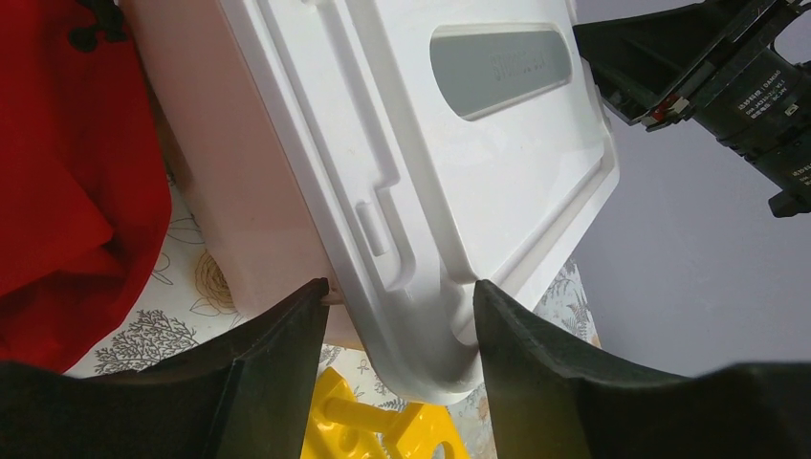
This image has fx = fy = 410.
Of the two upright gridlines in a rule-of-thirds overlay, which one, right or left, is closer to the floral-print table cover at (184, 313)?
Answer:
left
Would the part of the floral-print table cover at (184, 313) be in the half of this photo touching the neighbouring image if the neighbour went on the left?
Answer:
yes
